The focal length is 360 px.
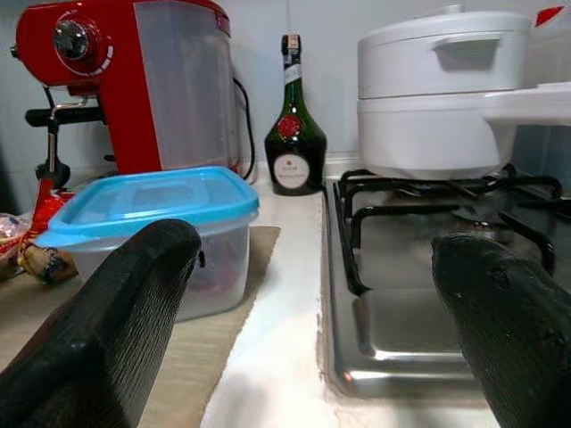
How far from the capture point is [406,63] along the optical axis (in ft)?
1.266

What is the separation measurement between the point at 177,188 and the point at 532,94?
34.4cm

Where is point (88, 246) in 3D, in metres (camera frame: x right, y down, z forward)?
(-0.109, 0.020, 0.198)

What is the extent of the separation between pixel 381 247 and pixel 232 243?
0.528 ft

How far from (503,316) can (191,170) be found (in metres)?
0.334

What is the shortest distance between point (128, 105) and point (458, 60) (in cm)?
38.3

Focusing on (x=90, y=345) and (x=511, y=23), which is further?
(x=511, y=23)

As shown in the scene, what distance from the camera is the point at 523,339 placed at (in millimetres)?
66

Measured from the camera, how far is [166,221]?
94 mm

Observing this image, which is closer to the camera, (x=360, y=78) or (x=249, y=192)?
(x=249, y=192)

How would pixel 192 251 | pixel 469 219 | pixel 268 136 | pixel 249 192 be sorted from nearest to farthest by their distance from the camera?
pixel 192 251 → pixel 249 192 → pixel 469 219 → pixel 268 136

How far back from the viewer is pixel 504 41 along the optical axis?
1.165 feet

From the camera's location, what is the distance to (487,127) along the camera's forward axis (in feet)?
1.248

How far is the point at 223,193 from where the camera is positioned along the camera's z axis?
0.881ft

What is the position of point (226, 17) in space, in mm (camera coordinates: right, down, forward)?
(-83, -275, 508)

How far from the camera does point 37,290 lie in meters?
0.299

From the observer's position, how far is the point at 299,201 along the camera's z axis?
1.742 ft

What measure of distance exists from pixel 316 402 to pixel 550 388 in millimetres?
133

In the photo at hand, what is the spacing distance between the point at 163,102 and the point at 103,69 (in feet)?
0.259

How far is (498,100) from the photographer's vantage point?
36.7 cm

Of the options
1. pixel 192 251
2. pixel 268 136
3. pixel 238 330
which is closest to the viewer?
pixel 192 251

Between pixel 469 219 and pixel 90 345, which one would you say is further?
pixel 469 219

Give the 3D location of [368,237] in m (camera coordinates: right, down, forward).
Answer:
(0.084, 0.027, 0.361)
